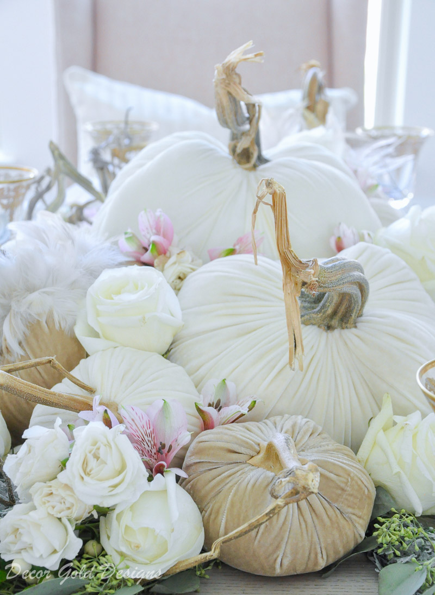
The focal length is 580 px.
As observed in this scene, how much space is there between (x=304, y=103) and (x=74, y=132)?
124cm

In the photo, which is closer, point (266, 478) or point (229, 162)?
point (266, 478)

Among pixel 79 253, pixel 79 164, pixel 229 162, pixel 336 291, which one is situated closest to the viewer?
pixel 336 291

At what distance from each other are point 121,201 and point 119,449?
37 centimetres

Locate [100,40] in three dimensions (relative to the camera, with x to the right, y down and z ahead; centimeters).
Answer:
(-43, -94, 212)

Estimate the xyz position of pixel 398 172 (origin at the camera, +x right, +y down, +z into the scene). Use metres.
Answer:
(0.36, -0.25, 1.16)

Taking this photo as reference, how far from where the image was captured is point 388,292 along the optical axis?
57 centimetres

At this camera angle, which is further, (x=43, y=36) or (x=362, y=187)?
(x=43, y=36)

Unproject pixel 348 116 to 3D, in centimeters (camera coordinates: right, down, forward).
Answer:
(47, -64, 206)

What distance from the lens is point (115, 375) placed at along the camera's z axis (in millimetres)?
480

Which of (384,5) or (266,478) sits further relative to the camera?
(384,5)

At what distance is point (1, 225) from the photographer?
0.79 meters

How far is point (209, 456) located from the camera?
1.39ft

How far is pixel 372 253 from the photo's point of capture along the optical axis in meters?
0.60

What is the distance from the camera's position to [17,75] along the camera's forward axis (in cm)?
294

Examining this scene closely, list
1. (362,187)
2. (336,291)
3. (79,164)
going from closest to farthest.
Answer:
1. (336,291)
2. (362,187)
3. (79,164)

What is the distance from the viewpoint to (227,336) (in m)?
0.52

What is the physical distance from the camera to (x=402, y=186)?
117cm

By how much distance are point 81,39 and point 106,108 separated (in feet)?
1.45

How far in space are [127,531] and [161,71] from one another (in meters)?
1.98

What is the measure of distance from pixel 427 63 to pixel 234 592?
8.47 feet

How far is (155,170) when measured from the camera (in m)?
0.67

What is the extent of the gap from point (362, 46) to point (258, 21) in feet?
1.24
